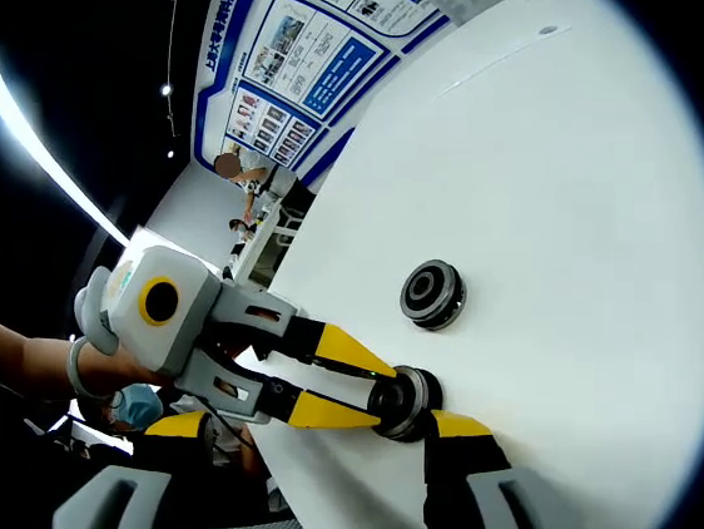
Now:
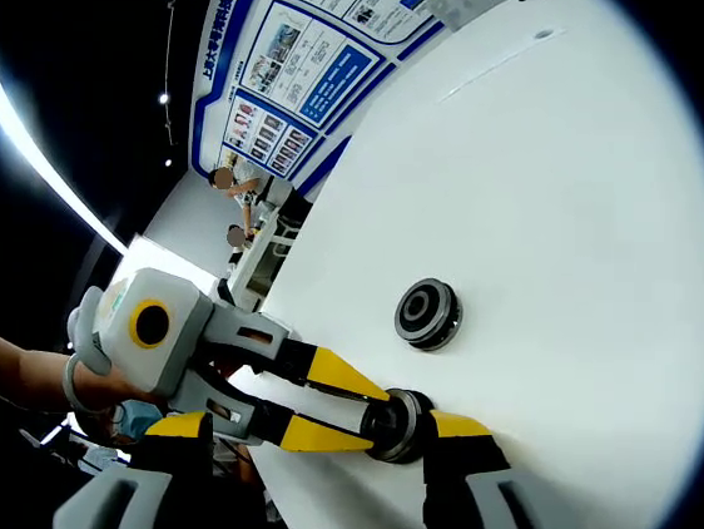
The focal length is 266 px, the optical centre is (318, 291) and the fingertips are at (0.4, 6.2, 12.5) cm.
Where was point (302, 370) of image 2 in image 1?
[310, 347]
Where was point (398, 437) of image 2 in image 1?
[404, 414]
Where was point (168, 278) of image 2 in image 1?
[177, 256]
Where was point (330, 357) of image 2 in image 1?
[338, 334]
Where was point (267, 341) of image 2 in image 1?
[275, 319]
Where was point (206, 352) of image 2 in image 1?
[213, 331]
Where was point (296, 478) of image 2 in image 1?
[302, 459]
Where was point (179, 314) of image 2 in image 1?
[188, 291]
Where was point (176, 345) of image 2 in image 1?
[184, 323]
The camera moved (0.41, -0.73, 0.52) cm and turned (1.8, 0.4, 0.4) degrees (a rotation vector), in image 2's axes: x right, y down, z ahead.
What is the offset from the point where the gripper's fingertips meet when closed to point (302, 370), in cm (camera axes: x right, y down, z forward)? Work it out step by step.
Match in image 1: (310, 347)
Lens distortion: too large to triangulate
Estimated depth ≈ 14.1 cm
Right of the camera = (x - centre x) · depth / focal length = (302 - 318) · 14.1 / 266 = -0.8 cm
Down from the camera = (y - centre y) · depth / focal length = (370 - 291) · 14.1 / 266 = 4.2 cm
From the fingertips = (right, down, depth) - fingertips = (-0.8, 4.2, 14.1) - (0.4, 6.2, 12.5) = (-1.2, -2.0, 1.6) cm
Between the fingers? no
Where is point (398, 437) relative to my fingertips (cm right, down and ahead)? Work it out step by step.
Match in image 1: (404, 414)
Lens distortion: too large to triangulate
Estimated depth ≈ 11.4 cm
Right of the camera ≈ 4.0 cm
Down from the camera ≈ 7.3 cm
From the fingertips = (right, down, depth) - fingertips = (4.0, 7.3, 11.4) - (0.4, 6.2, 12.5) = (3.6, 1.1, -1.1) cm
Between the fingers? maybe
